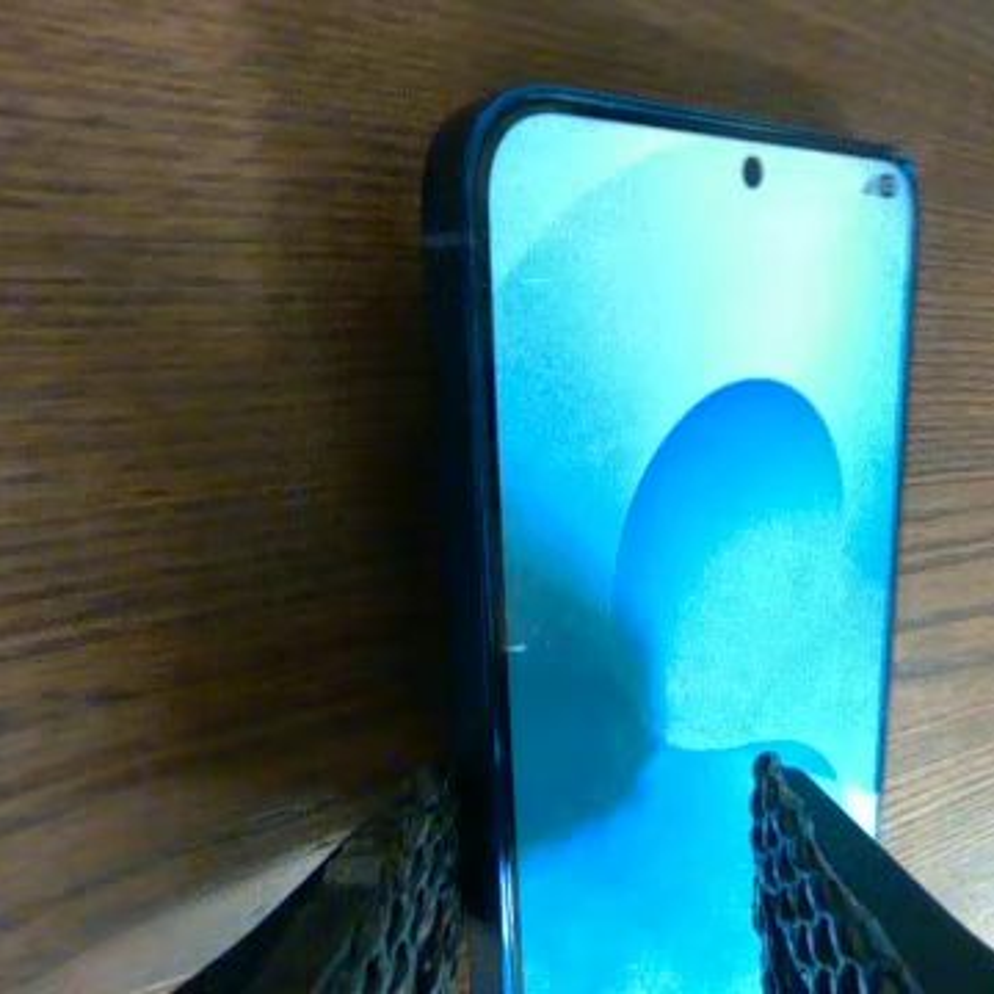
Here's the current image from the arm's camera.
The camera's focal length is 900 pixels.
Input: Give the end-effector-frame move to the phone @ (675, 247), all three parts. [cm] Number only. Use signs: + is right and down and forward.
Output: [+0.7, -5.4, +2.7]
